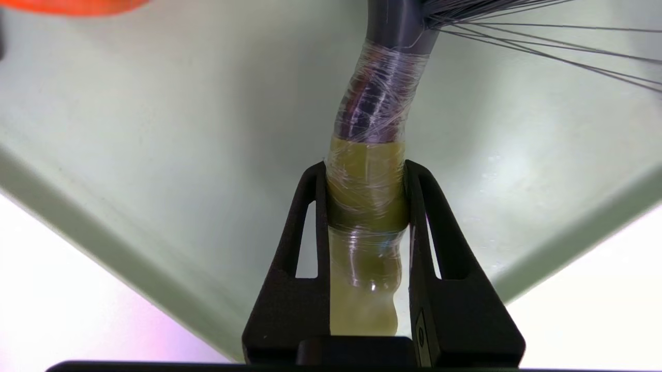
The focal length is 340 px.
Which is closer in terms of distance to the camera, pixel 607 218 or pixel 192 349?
pixel 607 218

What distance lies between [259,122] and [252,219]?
0.045 m

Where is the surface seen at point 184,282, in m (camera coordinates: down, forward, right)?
(0.046, 0.162, -0.072)

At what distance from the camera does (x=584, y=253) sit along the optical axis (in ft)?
0.509

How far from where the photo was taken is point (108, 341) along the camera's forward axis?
0.176 metres

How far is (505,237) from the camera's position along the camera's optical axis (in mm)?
161

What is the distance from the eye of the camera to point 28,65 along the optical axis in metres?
0.127

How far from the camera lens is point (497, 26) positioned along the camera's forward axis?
12.9 cm

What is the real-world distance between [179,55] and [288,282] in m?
0.100

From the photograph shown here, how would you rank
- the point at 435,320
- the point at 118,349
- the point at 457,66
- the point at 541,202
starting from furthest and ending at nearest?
the point at 118,349 > the point at 541,202 > the point at 457,66 > the point at 435,320

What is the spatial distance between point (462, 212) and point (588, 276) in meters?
0.083

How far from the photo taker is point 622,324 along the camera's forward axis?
7.27 inches

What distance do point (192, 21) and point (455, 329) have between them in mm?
132

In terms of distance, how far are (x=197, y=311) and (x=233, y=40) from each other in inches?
5.01

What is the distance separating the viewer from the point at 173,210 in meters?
0.150

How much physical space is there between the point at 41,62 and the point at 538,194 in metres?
0.214

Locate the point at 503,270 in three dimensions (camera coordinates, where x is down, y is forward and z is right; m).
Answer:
(0.041, 0.167, 0.085)

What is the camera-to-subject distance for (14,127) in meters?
0.135

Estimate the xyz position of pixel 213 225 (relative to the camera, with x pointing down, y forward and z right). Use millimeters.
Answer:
(17, 153, -55)

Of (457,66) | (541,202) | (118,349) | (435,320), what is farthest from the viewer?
(118,349)

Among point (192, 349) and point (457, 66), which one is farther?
point (192, 349)

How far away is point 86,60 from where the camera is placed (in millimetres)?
127

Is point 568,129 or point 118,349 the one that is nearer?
point 568,129
